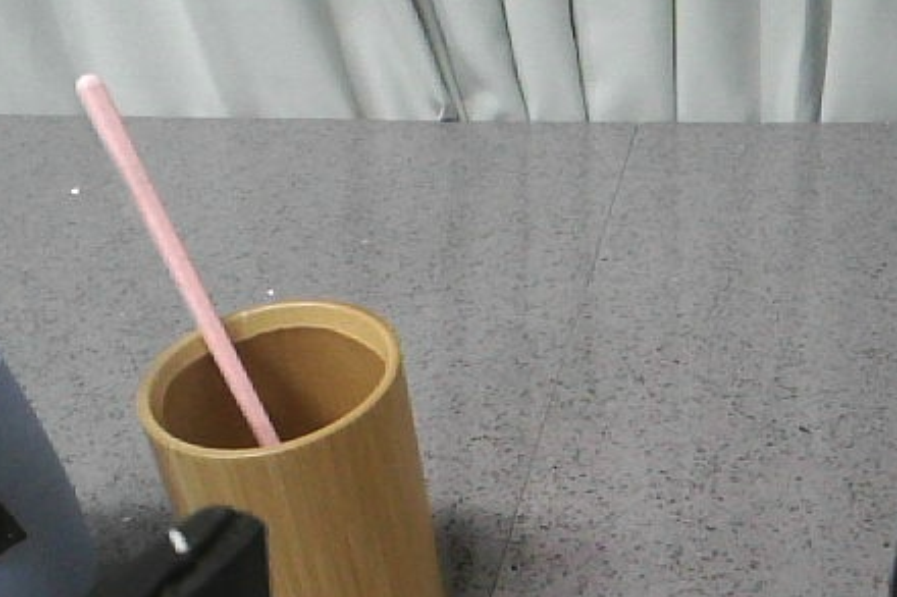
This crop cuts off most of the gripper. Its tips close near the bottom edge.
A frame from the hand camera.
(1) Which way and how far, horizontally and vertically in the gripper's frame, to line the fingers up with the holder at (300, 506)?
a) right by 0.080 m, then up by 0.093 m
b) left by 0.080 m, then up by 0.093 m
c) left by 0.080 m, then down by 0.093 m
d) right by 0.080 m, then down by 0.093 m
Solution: c
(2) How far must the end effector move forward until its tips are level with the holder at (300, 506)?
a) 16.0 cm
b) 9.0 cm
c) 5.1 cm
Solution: a
